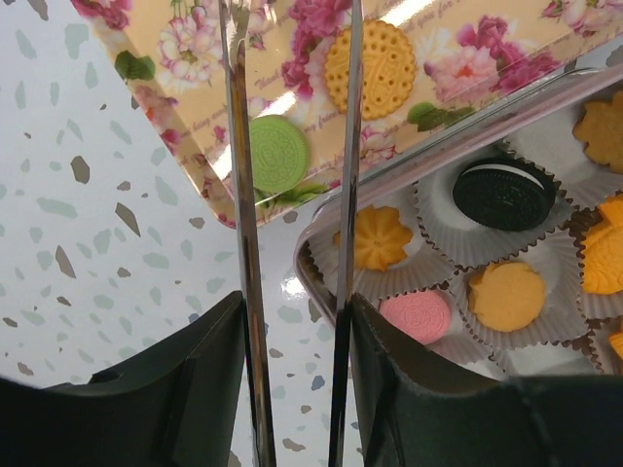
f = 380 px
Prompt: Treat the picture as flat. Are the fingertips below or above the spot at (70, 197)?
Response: Below

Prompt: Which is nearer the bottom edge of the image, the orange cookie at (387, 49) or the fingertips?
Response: The fingertips

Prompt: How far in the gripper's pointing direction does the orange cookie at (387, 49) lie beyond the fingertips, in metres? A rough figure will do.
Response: Approximately 0.11 m

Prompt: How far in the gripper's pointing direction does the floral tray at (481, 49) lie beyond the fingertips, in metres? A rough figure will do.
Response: Approximately 0.12 m

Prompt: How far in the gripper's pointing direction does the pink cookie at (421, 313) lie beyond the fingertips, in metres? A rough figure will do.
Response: Approximately 0.04 m

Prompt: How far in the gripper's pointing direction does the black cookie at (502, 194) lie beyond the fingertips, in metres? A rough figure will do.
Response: Approximately 0.06 m

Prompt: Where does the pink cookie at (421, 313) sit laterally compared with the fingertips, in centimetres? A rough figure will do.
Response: Right 7 cm

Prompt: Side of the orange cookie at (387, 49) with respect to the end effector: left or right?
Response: Right

